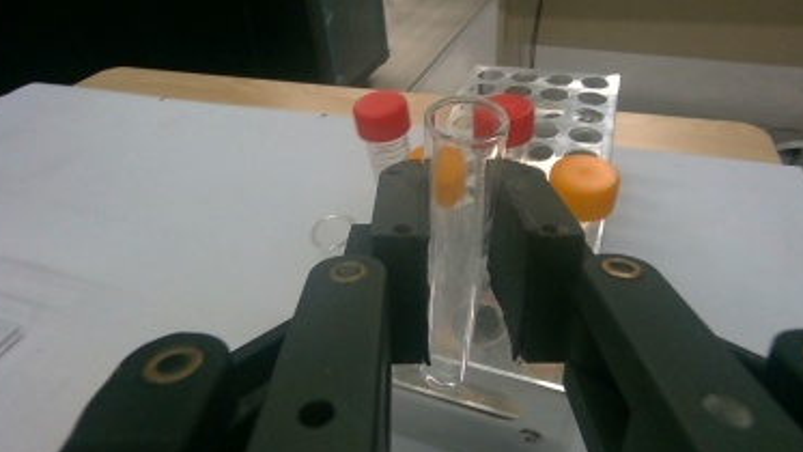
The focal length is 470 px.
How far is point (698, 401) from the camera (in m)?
0.05
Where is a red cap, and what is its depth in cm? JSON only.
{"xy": [382, 108], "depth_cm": 17.3}
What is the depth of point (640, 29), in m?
1.34
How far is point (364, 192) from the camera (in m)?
0.36
